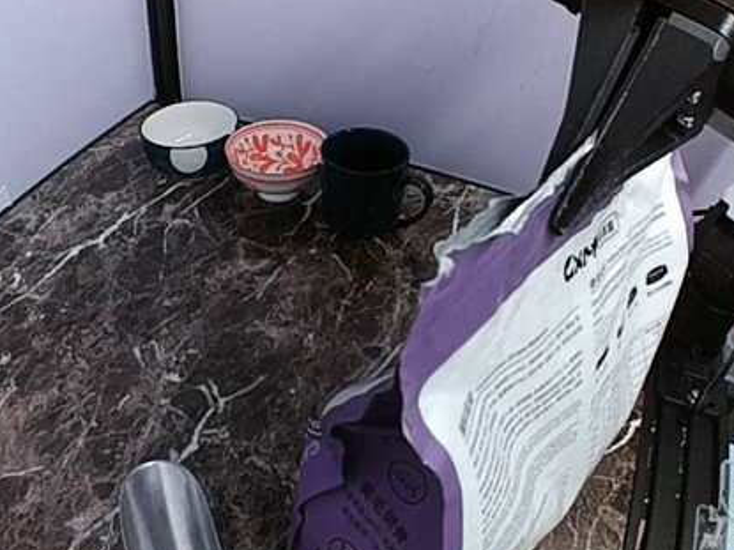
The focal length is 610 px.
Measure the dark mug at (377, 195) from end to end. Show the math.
True size ≈ 11.0 cm
Edges: (377, 129), (377, 234)
Apparent size = 234 - 129 = 105 px
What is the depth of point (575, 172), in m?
0.18
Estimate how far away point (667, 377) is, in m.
0.50
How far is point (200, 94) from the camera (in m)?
0.87
